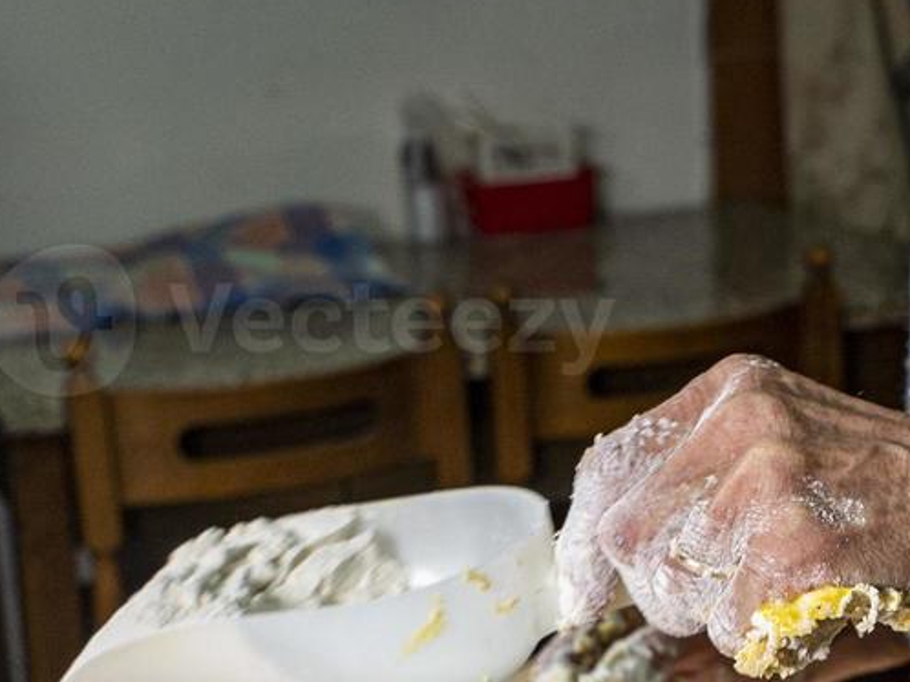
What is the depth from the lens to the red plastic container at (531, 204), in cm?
356.8
